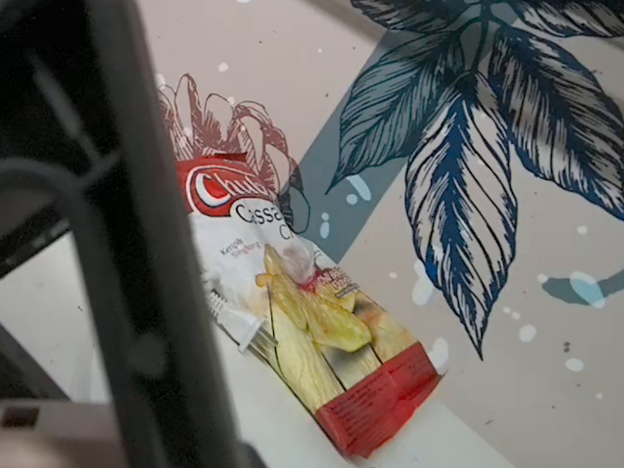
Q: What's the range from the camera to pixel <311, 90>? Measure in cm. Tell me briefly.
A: The image puts pixel <311, 90> at a depth of 70.3 cm.
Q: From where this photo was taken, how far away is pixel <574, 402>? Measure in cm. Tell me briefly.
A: Pixel <574, 402> lies at roughly 68.7 cm from the camera.
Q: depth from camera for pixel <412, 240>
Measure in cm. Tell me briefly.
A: The depth of pixel <412, 240> is 70.1 cm.
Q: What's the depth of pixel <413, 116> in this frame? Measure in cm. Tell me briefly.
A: In camera coordinates, pixel <413, 116> has a depth of 68.4 cm.
